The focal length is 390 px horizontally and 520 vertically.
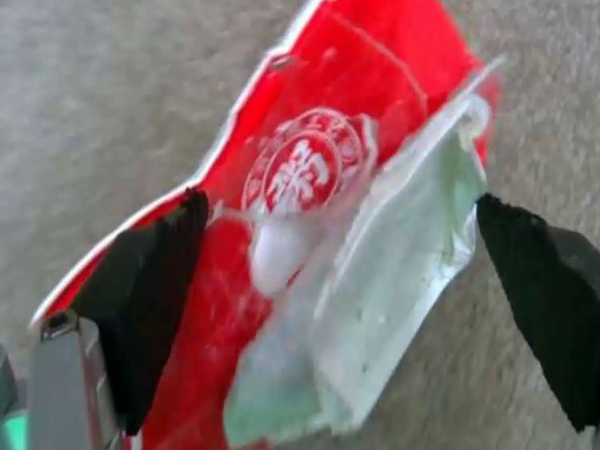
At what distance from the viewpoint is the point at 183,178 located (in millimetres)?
159

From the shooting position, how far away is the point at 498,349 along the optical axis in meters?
0.148

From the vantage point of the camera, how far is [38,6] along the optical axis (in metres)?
0.169

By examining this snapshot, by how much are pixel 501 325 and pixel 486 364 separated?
1.3 cm

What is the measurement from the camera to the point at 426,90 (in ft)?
0.463

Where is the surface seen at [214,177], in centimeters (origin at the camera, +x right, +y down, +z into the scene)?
(-3.3, -1.4, 15.3)

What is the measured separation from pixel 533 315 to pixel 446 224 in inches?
1.46

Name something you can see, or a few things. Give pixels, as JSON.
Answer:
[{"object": "wrapper", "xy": [330, 230]}]

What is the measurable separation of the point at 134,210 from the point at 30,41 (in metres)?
0.073

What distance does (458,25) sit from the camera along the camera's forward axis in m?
0.168

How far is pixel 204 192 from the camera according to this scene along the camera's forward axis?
0.138m

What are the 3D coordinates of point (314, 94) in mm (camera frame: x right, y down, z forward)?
(6, -37, 147)

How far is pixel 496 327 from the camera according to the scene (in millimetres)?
149

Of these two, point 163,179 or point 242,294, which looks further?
point 163,179

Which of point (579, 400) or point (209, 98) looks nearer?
point (579, 400)

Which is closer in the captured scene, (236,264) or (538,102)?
(236,264)

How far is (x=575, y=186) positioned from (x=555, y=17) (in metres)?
0.059

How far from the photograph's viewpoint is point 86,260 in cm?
14.9
